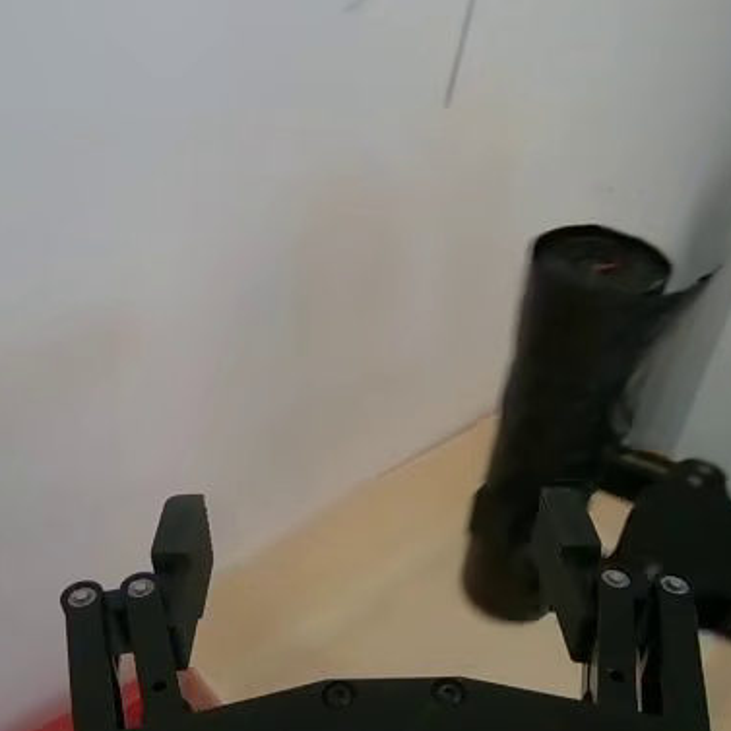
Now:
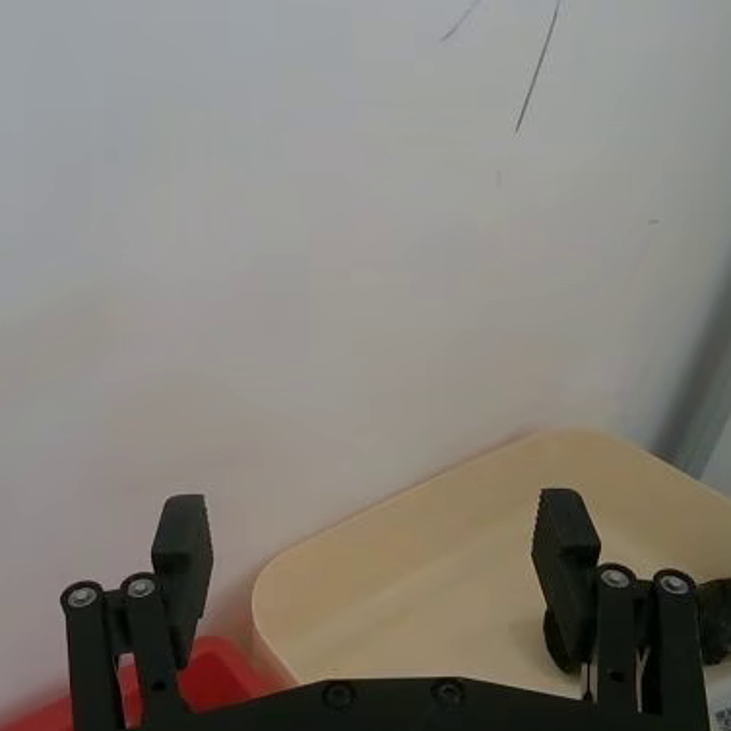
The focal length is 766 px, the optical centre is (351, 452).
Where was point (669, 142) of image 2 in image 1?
[619, 106]
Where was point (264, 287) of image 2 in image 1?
[182, 296]
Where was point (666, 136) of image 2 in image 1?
[614, 100]
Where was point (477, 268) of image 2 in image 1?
[423, 255]
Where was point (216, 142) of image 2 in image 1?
[104, 140]
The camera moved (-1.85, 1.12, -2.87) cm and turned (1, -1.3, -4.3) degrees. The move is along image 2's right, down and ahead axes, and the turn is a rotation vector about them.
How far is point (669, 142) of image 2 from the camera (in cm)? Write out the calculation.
In image 1: (619, 106)
Lens distortion: small
Corrected for the turn = (619, 106) rotated by (-1, 1.3, 4.3) degrees = (661, 141)
Disparity in x = 661 − 669 = -8 px, too small to triangulate
Depth by eye ≈ 57.5 cm
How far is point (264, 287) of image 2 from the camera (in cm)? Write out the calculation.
In image 1: (182, 296)
Lens distortion: small
Corrected for the turn = (182, 296) rotated by (-1, 1.3, 4.3) degrees = (212, 299)
Disparity in x = 212 − 264 = -52 px
Pixels from centre = 212 − 351 = -139 px
Depth = (focal length × move right − pixels from centre × move ahead) ÷ disparity = (766 × (-1.85) − (-139) × (-2.87)) ÷ (-52) = (-1417.1 − 398.93) ÷ (-52) = -1816.03 ÷ (-52) = 34.9 cm
